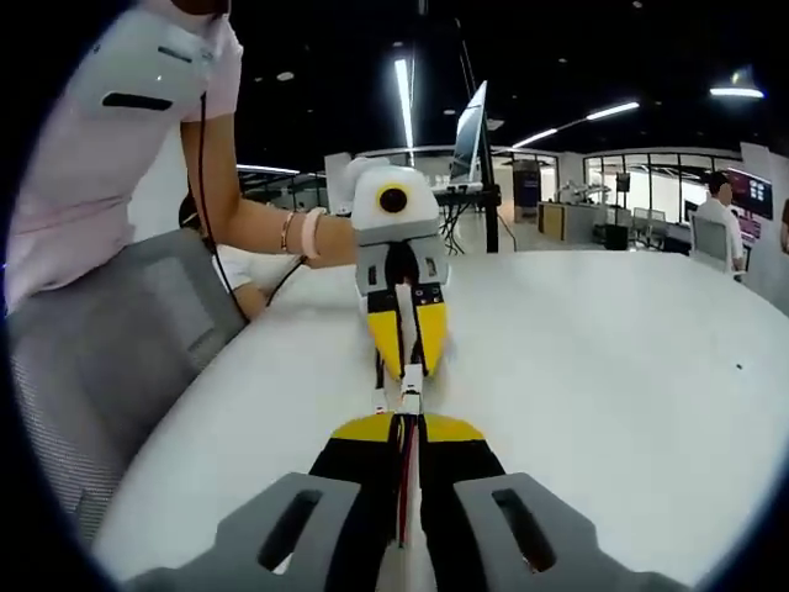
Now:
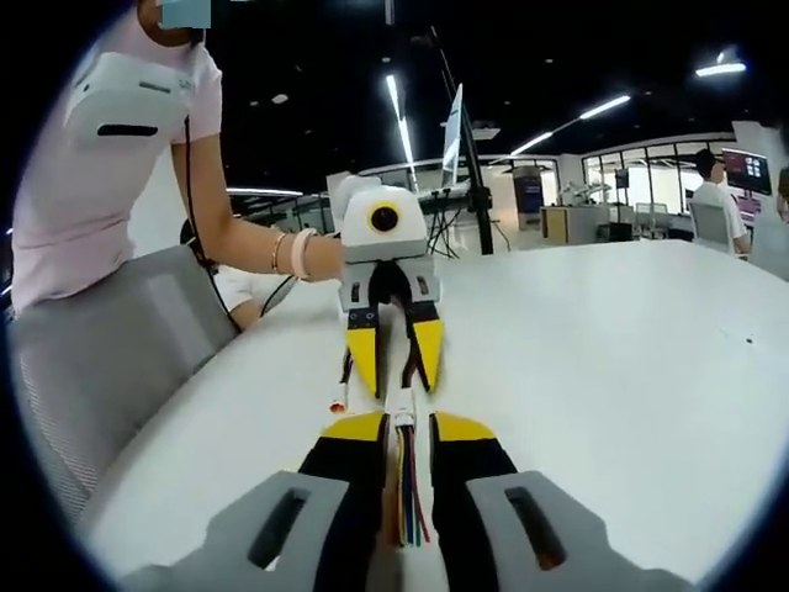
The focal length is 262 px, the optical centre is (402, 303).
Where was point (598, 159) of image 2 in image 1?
[600, 160]
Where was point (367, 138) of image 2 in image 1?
[370, 121]
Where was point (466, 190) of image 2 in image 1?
[480, 188]
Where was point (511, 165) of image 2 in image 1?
[511, 158]
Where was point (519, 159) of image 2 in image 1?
[520, 153]
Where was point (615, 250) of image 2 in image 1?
[617, 260]
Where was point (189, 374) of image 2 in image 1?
[196, 368]
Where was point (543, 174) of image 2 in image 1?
[542, 169]
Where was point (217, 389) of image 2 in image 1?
[233, 387]
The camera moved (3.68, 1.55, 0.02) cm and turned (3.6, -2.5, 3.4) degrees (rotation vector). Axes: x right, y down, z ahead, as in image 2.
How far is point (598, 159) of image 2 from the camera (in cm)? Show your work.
In image 1: (600, 160)
Lens distortion: too large to triangulate
Estimated depth ≈ 399.4 cm
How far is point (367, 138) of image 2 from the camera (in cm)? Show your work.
In image 1: (370, 121)
Lens distortion: too large to triangulate
Estimated depth ≈ 399.6 cm
